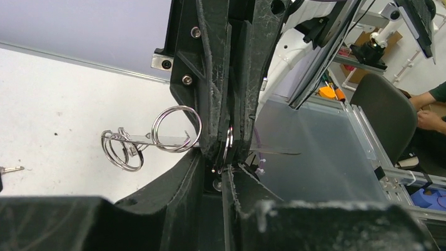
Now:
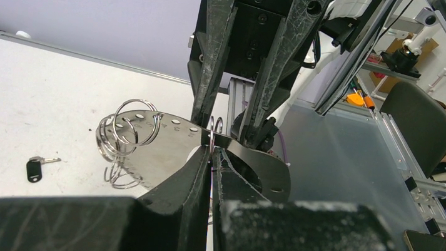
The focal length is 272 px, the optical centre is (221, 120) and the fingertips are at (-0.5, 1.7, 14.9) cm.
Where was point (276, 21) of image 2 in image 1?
[239, 23]
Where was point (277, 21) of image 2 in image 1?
[240, 23]
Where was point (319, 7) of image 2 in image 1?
[282, 6]
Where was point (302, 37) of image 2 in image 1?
[272, 37]
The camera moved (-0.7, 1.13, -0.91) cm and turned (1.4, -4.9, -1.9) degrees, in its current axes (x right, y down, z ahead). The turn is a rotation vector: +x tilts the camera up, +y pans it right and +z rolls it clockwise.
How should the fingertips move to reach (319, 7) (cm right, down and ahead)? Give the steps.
Match in image 1: (282, 6)
Lens distortion: small
Without the rotation = (282, 6) rotated by (-1.4, 4.9, 1.9) degrees = (310, 14)
Parallax in x = 310 - 319 = -9 px, too small to triangulate
Estimated depth ≈ 15.0 cm
Right of the camera = (x - centre x) · depth / focal length = (319 - 221) · 15.0 / 272 = 5.4 cm
Down from the camera = (y - centre y) · depth / focal length = (7 - 120) · 15.0 / 272 = -6.2 cm
From the fingertips = (right, down, depth) - fingertips = (5.4, -6.2, 15.0) - (-0.5, 1.7, 14.9) = (5.9, -7.9, 0.1) cm
Would closing now pinch that exact spot? no
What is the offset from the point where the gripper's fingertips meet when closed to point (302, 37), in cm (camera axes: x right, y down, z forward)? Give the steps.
Match in image 1: (272, 37)
Lens distortion: small
Without the rotation = (272, 37) rotated by (-1.4, 4.9, 1.9) degrees = (299, 45)
Parallax in y = 45 - 37 = 8 px, too small to triangulate
Estimated depth ≈ 14.9 cm
Right of the camera = (x - centre x) · depth / focal length = (302 - 221) · 14.9 / 272 = 4.4 cm
Down from the camera = (y - centre y) · depth / focal length = (37 - 120) · 14.9 / 272 = -4.5 cm
From the fingertips = (right, down, depth) - fingertips = (4.4, -4.5, 14.9) - (-0.5, 1.7, 14.9) = (4.9, -6.2, 0.0) cm
Would closing now pinch that exact spot? no
